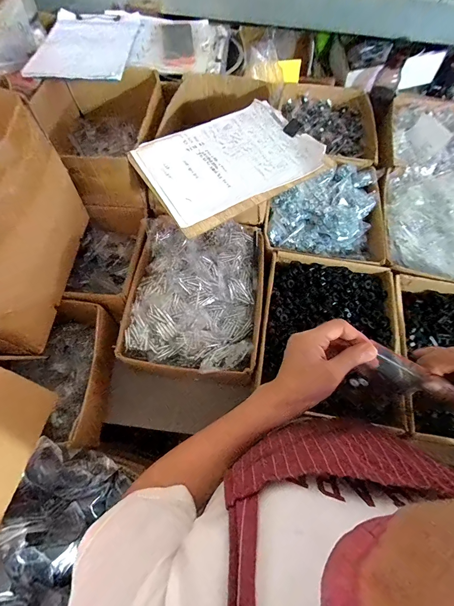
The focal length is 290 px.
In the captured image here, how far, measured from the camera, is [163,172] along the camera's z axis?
0.517 metres

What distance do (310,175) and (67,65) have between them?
60.8cm

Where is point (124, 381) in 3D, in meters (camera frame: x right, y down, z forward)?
(-0.213, 0.163, 0.595)

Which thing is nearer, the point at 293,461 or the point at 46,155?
the point at 293,461

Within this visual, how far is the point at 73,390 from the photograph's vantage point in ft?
1.740

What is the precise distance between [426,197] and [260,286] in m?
0.469

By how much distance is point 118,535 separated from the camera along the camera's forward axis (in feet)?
0.844

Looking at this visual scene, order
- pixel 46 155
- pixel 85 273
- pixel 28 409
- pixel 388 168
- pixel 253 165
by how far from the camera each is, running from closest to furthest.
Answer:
pixel 28 409 → pixel 46 155 → pixel 253 165 → pixel 85 273 → pixel 388 168

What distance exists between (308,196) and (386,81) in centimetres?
52.5

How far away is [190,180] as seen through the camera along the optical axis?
1.689ft

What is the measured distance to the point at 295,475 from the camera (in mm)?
239

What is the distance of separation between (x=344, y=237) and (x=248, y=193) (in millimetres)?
261

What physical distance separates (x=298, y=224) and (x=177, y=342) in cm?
38.1

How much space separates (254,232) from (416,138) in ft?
2.051

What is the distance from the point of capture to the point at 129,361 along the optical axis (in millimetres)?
501

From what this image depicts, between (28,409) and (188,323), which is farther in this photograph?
(188,323)

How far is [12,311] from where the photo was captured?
0.401 m

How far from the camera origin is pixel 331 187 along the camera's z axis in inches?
27.26

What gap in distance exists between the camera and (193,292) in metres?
0.554

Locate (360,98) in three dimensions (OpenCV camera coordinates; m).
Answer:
(0.408, -0.625, 0.878)

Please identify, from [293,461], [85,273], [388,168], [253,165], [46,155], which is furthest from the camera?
[388,168]

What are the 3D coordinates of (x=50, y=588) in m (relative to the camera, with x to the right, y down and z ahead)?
(-0.218, 0.351, 0.354)

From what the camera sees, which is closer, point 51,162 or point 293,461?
point 293,461
